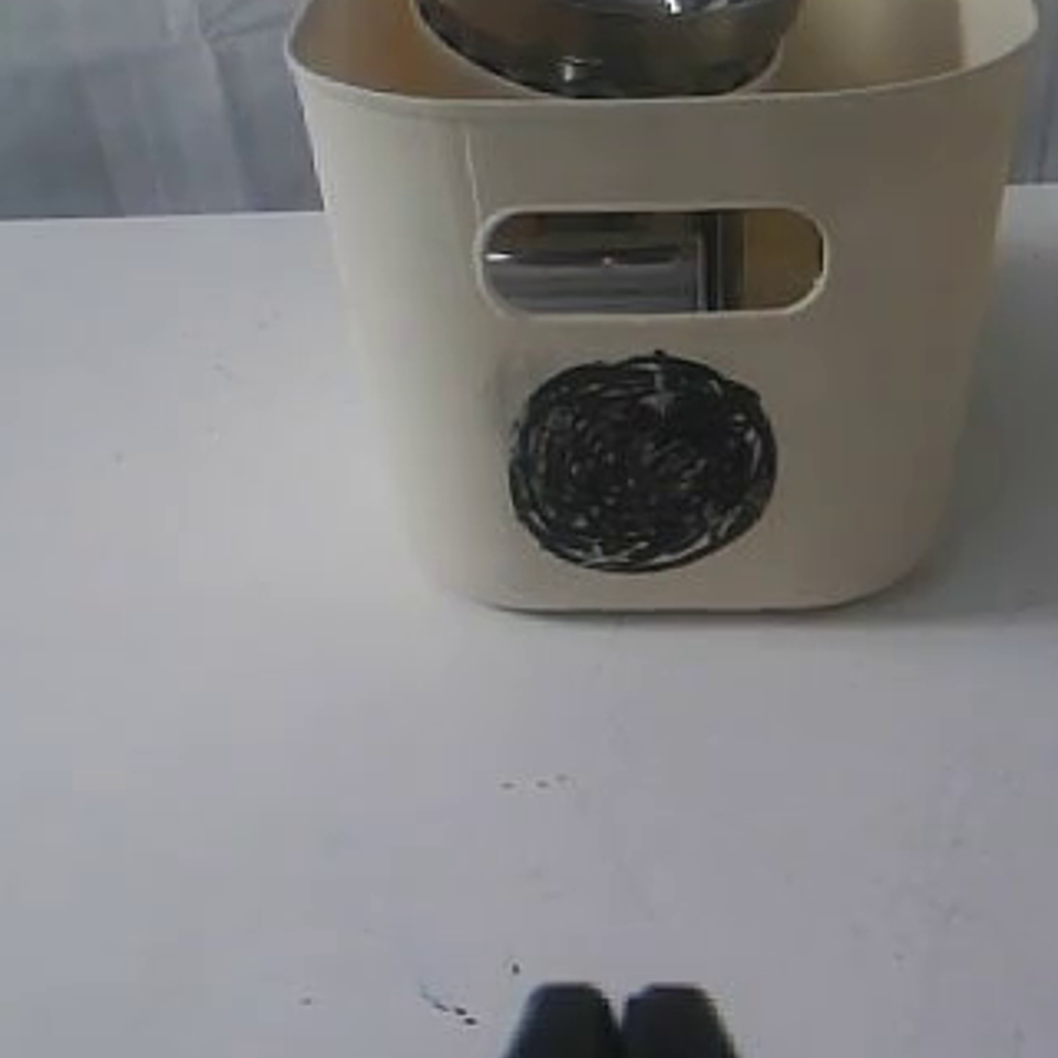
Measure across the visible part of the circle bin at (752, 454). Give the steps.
Physical size ≈ 15.7 cm
Opposite edges: (342, 281), (986, 281)
Apparent size = 986 − 342 = 644 px
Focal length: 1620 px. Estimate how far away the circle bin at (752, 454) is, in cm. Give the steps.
Distance = focal length × physical size / apparent size = 1620 × 15.7 / 644 = 39.5 cm
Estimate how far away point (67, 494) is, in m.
0.512
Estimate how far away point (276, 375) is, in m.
0.576
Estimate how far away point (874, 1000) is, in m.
0.328
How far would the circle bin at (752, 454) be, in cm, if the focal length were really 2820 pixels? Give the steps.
Distance = focal length × physical size / apparent size = 2820 × 15.7 / 644 = 68.7 cm
